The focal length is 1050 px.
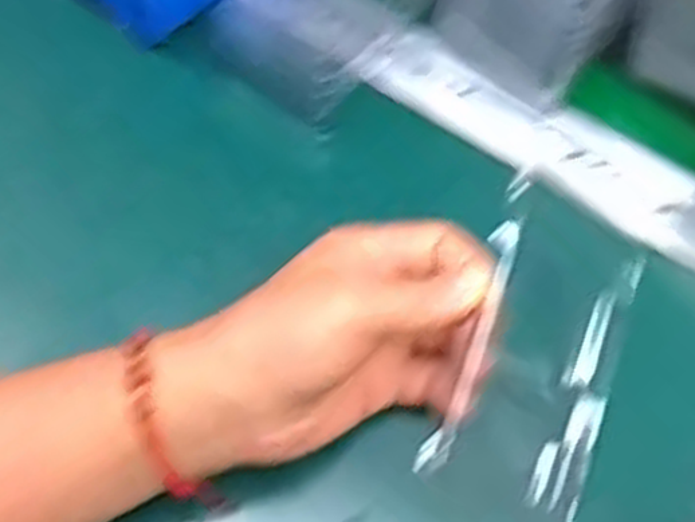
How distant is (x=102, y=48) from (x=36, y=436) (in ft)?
0.72

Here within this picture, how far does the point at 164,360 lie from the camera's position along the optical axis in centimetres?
39.1

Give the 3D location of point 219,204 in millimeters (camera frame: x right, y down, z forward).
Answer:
(-63, -28, 519)

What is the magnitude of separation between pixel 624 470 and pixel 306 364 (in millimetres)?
156

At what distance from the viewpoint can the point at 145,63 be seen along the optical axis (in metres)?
0.53

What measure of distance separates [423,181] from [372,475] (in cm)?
15.0

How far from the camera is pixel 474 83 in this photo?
1.787ft

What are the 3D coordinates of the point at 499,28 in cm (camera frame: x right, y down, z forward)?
(7.7, -11.7, 52.0)

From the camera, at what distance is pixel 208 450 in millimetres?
398

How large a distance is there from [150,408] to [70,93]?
0.21 meters

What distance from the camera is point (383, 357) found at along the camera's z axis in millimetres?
438

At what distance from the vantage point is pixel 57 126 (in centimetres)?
51.8

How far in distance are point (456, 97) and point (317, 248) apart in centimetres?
16.8

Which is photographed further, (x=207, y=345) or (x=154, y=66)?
(x=154, y=66)

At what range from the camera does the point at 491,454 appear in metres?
0.46

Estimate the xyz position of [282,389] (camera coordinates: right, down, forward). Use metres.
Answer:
(-0.024, 0.046, 0.394)

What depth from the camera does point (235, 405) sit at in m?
0.39

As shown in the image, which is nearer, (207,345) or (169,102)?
(207,345)

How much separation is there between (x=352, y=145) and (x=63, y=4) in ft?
0.56

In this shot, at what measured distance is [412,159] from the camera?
0.52 m
